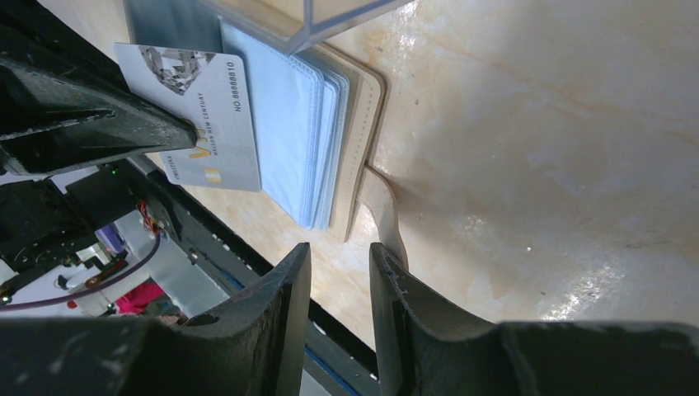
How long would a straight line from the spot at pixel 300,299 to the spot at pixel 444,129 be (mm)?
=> ~71 mm.
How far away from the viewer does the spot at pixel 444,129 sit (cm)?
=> ~11.8 cm.
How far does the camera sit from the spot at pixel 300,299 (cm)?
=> ~10.7 cm.
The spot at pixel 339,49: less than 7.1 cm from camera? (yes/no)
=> No.
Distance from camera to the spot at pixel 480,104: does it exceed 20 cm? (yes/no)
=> No.
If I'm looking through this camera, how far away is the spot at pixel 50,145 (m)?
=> ~0.168 m.
